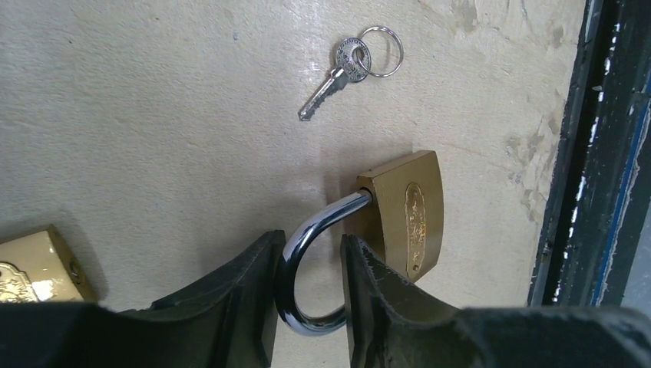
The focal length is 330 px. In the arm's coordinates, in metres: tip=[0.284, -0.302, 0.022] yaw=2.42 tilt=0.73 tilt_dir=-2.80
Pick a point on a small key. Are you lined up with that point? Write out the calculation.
Small key: pixel (346, 73)
Spot straight below the gripper: (305, 232)
Offset right in the picture ≈ 0.019 m
Offset up in the picture ≈ 0.074 m
Picture right, in the arm's axes = (cos(yaw), sin(yaw)) = (cos(2.42), sin(2.42)) = (-0.751, 0.661)
Picture up, in the arm's axes = (-sin(yaw), cos(yaw)) = (-0.661, -0.751)
Move = offset right * picture right + offset up * picture up = 0.019 * (-0.751, 0.661) + 0.074 * (-0.661, -0.751) = (-0.063, -0.043) m
Goal = tip + move = (0.284, -0.302) + (-0.063, -0.043) = (0.221, -0.345) m
Length of the move = sqrt((-0.063)^2 + (-0.043)^2) = 0.076 m
Lined up (within 0.02 m)? 0.076 >= 0.02, so no
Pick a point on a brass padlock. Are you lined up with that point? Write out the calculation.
Brass padlock: pixel (41, 274)
Spot straight below the gripper: (305, 232)
Offset right in the picture ≈ -0.095 m
Offset up in the picture ≈ 0.004 m
Picture right, in the arm's axes = (cos(yaw), sin(yaw)) = (cos(2.42), sin(2.42)) = (-0.751, 0.661)
Picture up, in the arm's axes = (-sin(yaw), cos(yaw)) = (-0.661, -0.751)
Move = offset right * picture right + offset up * picture up = -0.095 * (-0.751, 0.661) + 0.004 * (-0.661, -0.751) = (0.069, -0.066) m
Goal = tip + move = (0.284, -0.302) + (0.069, -0.066) = (0.353, -0.368) m
Length of the move = sqrt(0.069^2 + (-0.066)^2) = 0.095 m
Lined up (within 0.02 m)? 0.095 >= 0.02, so no
